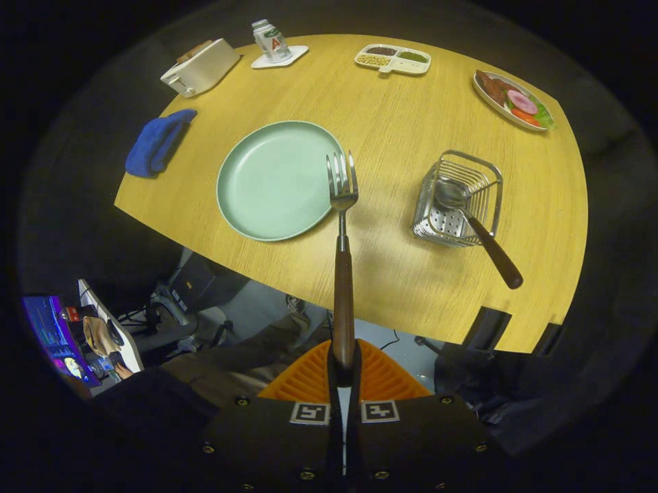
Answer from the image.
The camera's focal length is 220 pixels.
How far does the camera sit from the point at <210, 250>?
About 13.6 inches
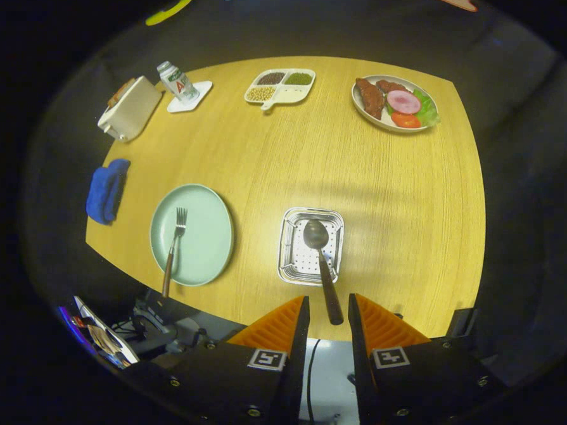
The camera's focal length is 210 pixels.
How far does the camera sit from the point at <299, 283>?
About 10.9 inches
